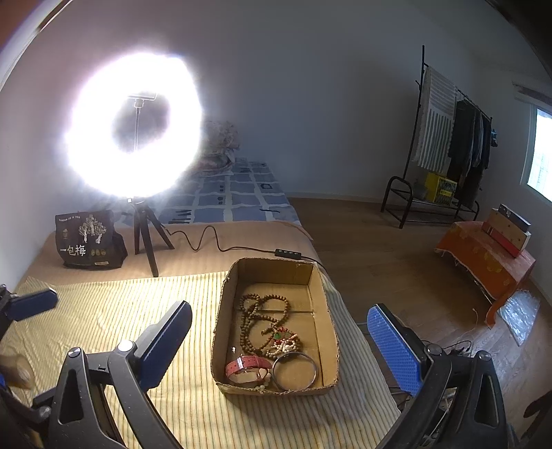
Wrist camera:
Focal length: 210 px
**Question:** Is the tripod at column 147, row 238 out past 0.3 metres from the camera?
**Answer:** yes

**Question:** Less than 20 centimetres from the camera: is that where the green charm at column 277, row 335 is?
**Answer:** no

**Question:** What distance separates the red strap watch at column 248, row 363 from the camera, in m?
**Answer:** 0.243

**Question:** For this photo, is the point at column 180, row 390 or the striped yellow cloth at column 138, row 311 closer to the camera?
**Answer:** point at column 180, row 390

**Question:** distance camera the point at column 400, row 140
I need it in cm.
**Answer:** 171.4

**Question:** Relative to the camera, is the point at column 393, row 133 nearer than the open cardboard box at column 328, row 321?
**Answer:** no

